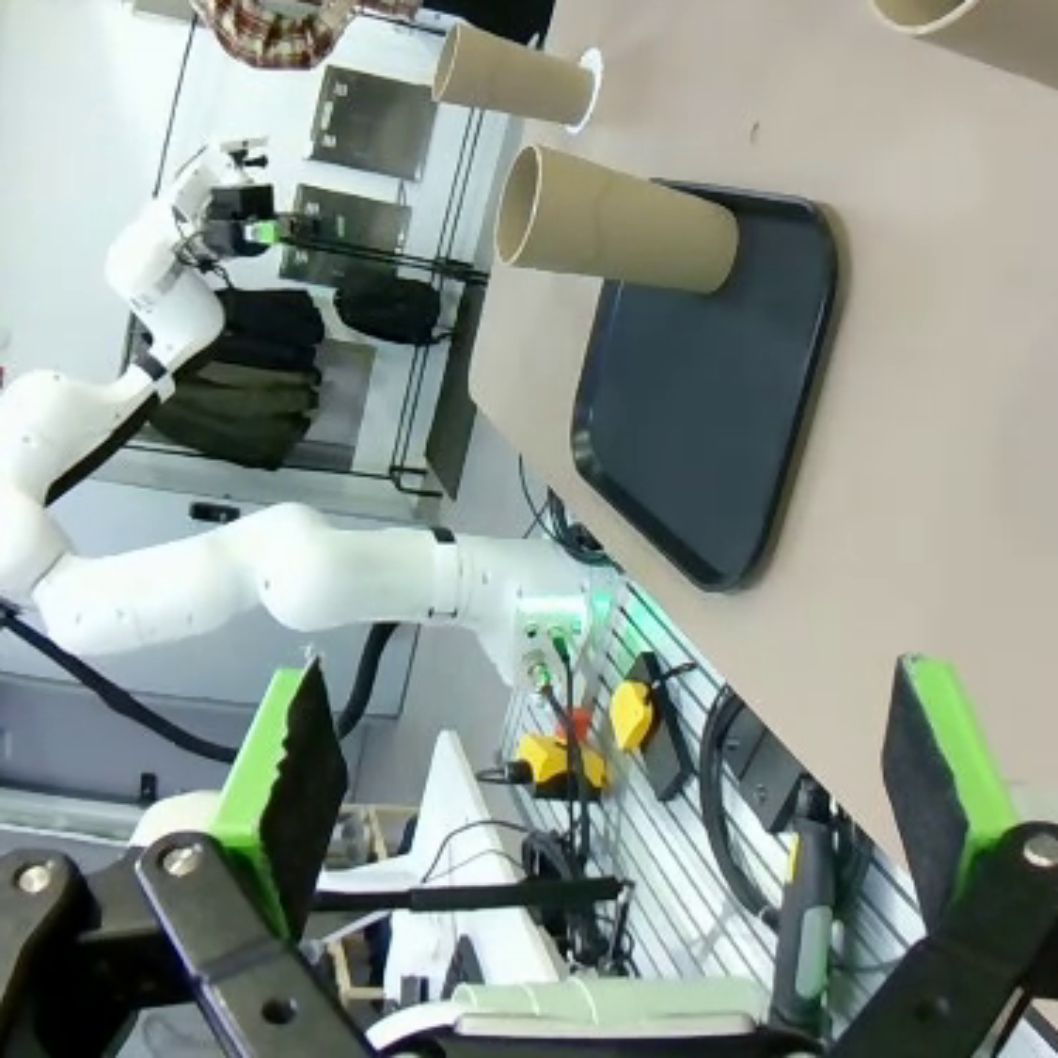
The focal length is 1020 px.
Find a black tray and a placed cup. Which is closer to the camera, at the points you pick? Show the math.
Black tray: at (698, 382), depth ≈ 74.5 cm
Placed cup: at (585, 218), depth ≈ 66.0 cm
Comparison: 66.0 < 74.5
Closer to the camera: placed cup
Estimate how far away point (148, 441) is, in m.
4.219
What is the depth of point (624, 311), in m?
0.884
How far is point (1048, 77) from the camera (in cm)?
33.0
